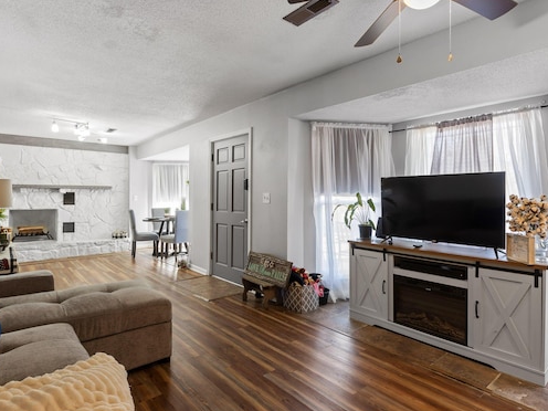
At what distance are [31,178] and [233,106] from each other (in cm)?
495

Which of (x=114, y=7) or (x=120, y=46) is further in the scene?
(x=120, y=46)

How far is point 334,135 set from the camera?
4.09 meters

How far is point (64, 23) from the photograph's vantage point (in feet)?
7.40

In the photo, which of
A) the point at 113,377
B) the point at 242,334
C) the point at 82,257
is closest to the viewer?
the point at 113,377

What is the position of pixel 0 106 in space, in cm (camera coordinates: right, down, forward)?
(-383, -139, 431)

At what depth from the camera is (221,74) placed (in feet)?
11.0

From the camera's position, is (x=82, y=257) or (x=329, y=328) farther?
(x=82, y=257)

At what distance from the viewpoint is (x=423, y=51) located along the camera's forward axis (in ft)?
8.83

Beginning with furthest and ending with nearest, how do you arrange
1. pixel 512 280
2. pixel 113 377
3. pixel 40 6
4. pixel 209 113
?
pixel 209 113
pixel 512 280
pixel 40 6
pixel 113 377

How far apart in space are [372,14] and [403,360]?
257cm

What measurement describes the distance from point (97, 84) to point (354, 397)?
3.84 meters

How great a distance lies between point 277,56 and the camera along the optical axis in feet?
9.68

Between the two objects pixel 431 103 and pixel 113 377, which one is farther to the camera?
pixel 431 103

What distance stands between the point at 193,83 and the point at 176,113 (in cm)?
140

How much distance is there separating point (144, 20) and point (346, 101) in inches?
76.7

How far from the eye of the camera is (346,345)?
2871 millimetres

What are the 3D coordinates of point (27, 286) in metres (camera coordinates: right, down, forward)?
(-2.04, 0.67, 2.57)

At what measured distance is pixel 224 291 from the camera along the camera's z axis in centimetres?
435

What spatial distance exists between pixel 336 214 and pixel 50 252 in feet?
19.0

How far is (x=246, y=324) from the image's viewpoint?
3.27 metres

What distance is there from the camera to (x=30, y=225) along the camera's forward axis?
6.80 metres

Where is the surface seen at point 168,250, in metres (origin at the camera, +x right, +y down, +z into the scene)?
(-2.30, 0.97, 6.96)
